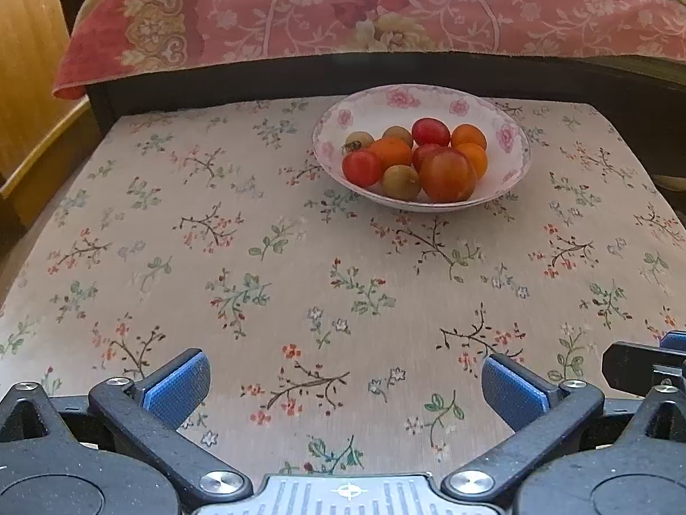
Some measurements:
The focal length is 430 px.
Could a parallel gripper set to 58 mm close around the brown-green round fruit @ (398, 181)? Return a boolean.
=> true
How far back from the lens is the flowered plate @ (373, 109), in mm? Digits only.
=> 390
how far away is the larger red-orange fruit @ (446, 176) from the camera in this shot
(Unit: mm) Digits only.
=> 287
Can you estimate how far the brown-green round fruit @ (398, 181) is from the flowered plate @ (373, 109), in mm? Digits only.
=> 124
